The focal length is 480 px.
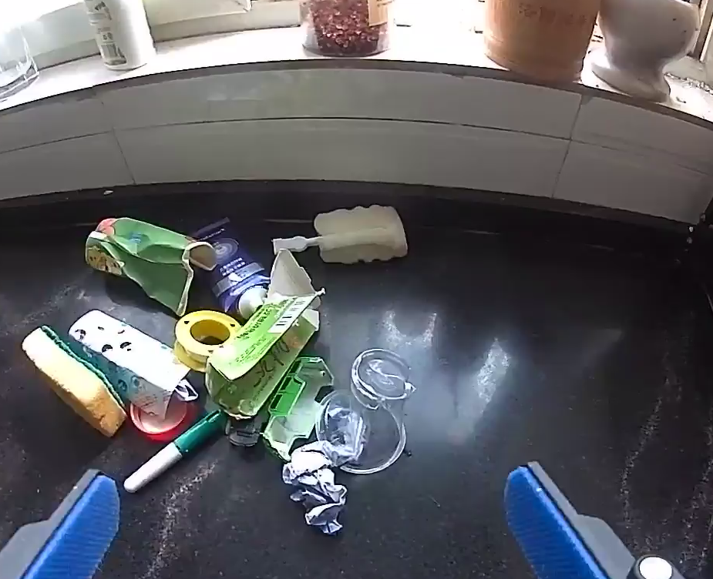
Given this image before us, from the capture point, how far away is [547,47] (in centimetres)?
32.8

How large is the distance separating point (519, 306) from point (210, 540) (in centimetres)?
32.8

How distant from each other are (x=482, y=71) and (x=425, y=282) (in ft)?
0.655

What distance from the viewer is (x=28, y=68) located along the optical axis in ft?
1.328

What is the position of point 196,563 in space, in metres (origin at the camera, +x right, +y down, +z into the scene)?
(-0.111, 0.192, 0.277)

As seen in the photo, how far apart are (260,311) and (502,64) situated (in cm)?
29.4

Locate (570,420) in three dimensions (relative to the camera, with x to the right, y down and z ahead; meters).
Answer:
(0.177, 0.102, 0.348)

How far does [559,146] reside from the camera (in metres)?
0.406

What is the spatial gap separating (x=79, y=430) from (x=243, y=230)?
0.843ft

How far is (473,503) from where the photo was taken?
1.011 ft

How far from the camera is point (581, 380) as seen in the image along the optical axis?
0.371 m

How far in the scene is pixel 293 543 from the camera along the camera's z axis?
291mm

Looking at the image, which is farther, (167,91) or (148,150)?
(148,150)

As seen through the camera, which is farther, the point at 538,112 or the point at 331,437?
the point at 538,112

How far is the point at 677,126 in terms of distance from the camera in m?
0.358

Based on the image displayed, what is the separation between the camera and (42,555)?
0.065 m

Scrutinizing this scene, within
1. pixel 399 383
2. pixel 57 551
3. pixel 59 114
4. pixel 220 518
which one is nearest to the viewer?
pixel 57 551

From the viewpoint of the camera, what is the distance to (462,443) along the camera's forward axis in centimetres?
33.9

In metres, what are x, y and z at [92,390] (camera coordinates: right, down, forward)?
(-0.190, 0.070, 0.297)

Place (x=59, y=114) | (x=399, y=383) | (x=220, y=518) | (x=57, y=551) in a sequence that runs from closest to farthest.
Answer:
(x=57, y=551)
(x=220, y=518)
(x=399, y=383)
(x=59, y=114)

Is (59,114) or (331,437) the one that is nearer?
(331,437)

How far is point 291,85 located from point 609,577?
408 millimetres

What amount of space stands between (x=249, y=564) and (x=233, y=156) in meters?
0.370
